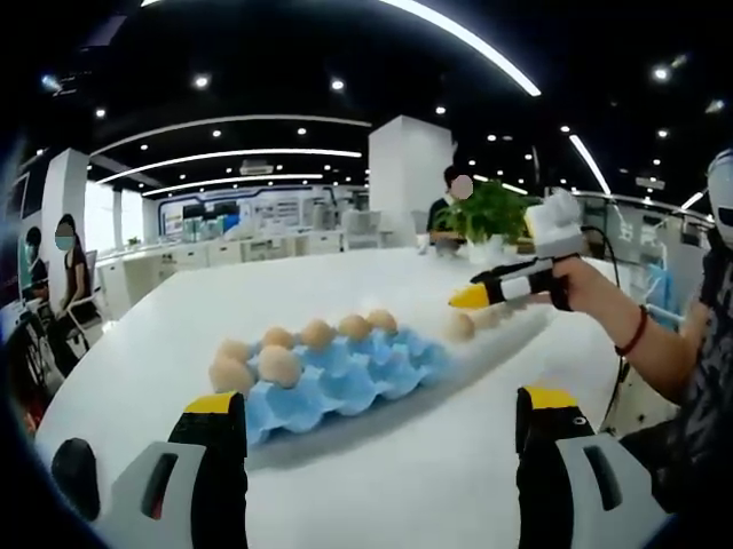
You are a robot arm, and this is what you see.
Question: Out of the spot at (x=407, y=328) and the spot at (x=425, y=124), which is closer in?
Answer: spot at (x=407, y=328)

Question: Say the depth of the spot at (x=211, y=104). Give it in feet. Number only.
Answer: 7.2

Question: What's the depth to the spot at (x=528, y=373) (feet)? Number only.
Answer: 0.8

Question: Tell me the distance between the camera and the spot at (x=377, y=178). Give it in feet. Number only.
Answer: 13.0

